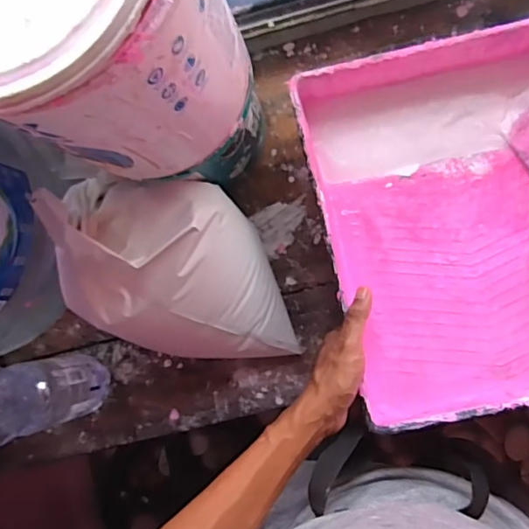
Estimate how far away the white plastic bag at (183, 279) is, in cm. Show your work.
Edges: (34, 193), (301, 350)
Physical size ≈ 30.0 cm
Apparent size = √((301 − 34)² + (350 − 193)²) = 310 px
Focal length ≈ 530 px
Distance = focal length × physical size ÷ apparent size = 530 × 30.0 ÷ 310 = 51.3 cm
